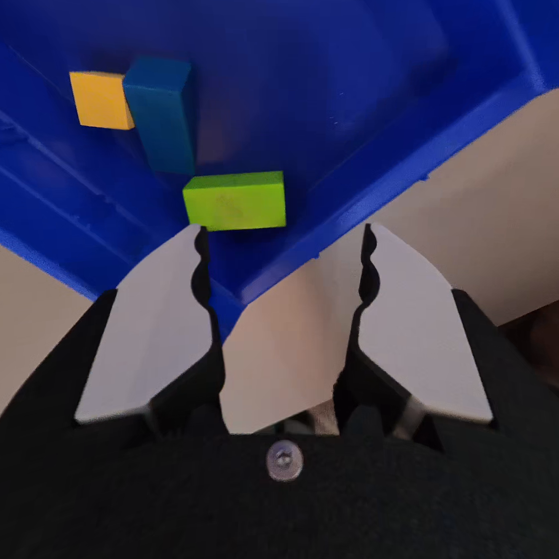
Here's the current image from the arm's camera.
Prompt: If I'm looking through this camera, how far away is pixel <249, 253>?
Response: 21.3cm

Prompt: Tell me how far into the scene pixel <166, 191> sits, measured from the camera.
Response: 20.4cm

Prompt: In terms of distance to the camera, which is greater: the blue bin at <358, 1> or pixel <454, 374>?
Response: the blue bin at <358, 1>

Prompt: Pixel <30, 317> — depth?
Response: 28.6cm

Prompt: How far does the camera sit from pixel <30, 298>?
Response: 27.3cm

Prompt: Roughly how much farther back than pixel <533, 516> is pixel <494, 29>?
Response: 7.2cm

